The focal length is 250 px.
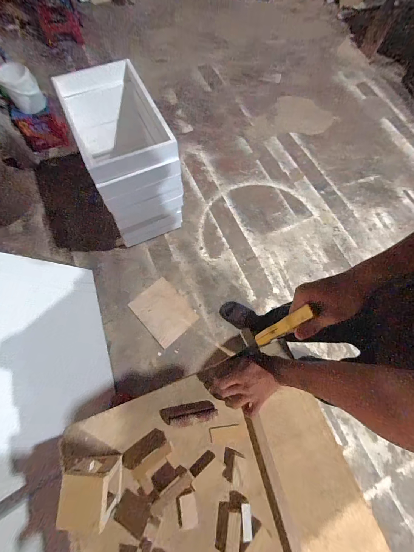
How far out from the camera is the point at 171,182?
3.703 ft

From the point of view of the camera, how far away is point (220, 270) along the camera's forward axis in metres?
1.431

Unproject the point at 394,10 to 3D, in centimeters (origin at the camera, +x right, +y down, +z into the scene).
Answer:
(128.4, -181.6, 169.0)

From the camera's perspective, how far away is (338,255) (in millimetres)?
1453

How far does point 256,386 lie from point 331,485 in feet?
0.781

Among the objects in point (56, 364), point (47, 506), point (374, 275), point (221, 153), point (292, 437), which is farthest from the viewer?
point (221, 153)

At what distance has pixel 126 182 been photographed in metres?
1.030

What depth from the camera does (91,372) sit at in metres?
1.140

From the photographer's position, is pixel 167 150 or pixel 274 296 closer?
pixel 167 150

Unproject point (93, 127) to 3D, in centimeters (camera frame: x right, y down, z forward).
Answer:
(-63.2, -82.6, 137.7)

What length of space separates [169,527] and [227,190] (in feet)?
5.098

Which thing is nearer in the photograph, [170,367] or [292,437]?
[292,437]

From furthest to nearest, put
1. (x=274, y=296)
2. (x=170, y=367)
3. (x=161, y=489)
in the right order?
(x=274, y=296)
(x=170, y=367)
(x=161, y=489)

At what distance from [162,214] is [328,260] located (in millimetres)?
983

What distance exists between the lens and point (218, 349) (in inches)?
49.44

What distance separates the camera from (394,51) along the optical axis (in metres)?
1.928

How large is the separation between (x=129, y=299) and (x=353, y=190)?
5.111ft

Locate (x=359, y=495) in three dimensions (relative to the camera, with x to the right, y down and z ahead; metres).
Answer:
(0.301, 0.433, 0.487)

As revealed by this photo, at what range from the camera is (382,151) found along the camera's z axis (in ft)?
5.701

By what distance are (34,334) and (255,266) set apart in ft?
3.702

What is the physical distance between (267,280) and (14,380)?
1.224 meters

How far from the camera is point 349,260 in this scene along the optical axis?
4.761 feet

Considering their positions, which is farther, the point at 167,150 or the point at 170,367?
the point at 170,367
